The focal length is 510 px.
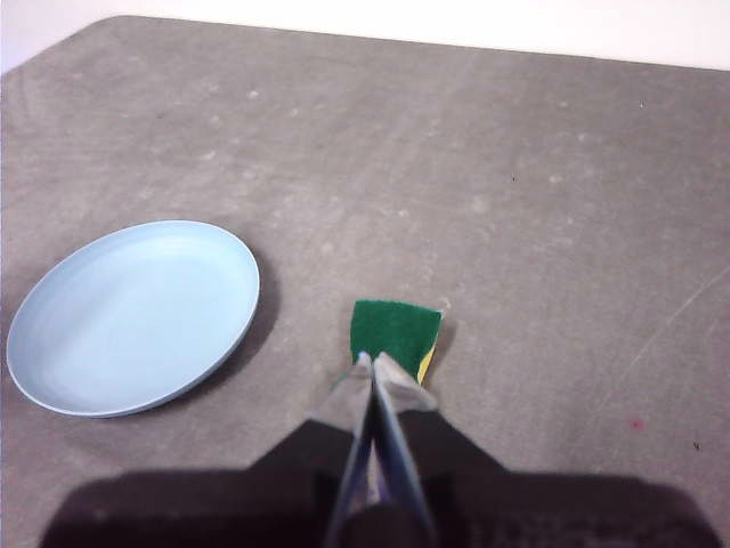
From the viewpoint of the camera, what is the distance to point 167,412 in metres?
0.380

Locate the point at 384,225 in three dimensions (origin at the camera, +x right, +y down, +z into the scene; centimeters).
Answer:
(1.1, -4.6, 50.1)

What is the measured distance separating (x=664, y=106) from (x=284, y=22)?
57.9cm

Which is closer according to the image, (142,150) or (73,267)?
(73,267)

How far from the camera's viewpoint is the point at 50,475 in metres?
0.353

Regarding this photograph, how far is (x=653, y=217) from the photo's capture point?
0.479 m

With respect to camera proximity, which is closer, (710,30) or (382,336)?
(382,336)

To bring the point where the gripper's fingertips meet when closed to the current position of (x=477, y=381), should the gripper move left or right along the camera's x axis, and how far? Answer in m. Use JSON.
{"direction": "right", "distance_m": 0.076}

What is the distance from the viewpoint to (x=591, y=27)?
0.678 metres

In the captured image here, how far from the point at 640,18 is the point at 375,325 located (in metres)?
0.563

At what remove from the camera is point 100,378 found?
39.6 cm

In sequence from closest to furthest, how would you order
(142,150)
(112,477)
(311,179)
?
(112,477)
(311,179)
(142,150)

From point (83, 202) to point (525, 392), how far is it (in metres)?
0.492

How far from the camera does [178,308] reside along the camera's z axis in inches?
17.32

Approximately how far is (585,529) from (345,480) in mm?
39

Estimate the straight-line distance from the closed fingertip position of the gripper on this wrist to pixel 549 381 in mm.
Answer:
276

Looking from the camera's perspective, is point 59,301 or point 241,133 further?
point 241,133

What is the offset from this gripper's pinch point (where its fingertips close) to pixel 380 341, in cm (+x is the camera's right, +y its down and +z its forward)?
(0.5, 2.3, 23.1)

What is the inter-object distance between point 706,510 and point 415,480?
1.050 feet

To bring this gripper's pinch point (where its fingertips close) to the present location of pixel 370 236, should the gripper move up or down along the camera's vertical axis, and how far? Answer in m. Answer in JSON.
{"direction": "up", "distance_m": 0.060}

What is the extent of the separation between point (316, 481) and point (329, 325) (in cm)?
36.5

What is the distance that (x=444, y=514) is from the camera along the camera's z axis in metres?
0.063

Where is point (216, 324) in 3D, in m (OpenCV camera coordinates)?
(-0.130, 0.043, 0.424)

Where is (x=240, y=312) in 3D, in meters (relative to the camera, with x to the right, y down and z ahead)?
(-0.111, 0.033, 0.427)

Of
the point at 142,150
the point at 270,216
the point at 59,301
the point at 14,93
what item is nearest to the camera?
the point at 59,301

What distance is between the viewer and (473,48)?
29.26 inches

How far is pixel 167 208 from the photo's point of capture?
0.544 metres
